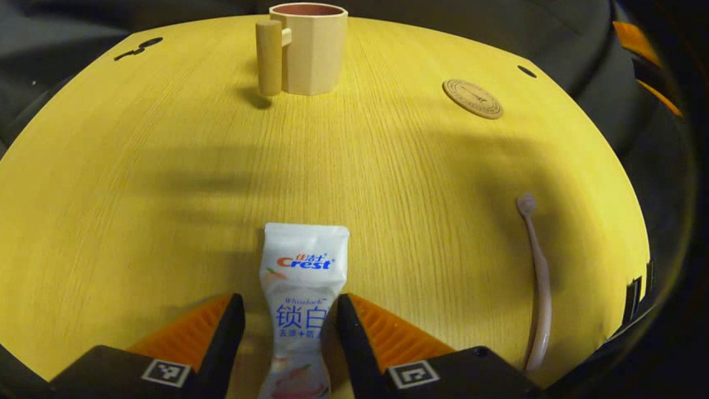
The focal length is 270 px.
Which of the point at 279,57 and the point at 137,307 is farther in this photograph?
the point at 279,57

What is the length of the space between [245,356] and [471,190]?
227mm

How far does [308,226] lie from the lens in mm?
154

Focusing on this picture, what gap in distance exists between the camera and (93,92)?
0.704ft

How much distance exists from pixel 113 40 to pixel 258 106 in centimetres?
57.8

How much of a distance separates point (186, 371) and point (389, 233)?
157mm

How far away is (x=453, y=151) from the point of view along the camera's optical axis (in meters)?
0.25

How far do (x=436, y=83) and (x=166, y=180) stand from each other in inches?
13.61

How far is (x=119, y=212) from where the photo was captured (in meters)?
0.15

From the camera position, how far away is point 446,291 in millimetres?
173

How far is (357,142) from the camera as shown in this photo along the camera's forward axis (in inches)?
9.04

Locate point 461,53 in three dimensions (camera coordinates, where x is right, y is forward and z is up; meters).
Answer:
(0.230, 0.417, 0.312)

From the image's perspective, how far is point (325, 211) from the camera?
0.615ft

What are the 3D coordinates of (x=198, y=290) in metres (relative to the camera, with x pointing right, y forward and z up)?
(-0.095, 0.138, -0.068)

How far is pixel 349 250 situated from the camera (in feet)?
0.58

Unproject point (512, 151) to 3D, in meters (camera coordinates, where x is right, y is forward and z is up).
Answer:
(0.194, 0.275, 0.061)

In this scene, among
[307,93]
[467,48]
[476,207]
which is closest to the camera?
[476,207]

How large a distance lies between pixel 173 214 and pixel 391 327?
16.7 cm

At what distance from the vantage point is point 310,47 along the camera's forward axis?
205 mm

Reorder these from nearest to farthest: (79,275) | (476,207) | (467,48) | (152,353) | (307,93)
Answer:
1. (152,353)
2. (79,275)
3. (476,207)
4. (307,93)
5. (467,48)

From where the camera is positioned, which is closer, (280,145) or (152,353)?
(152,353)

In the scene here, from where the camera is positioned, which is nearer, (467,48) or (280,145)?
(280,145)

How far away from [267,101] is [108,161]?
177 mm
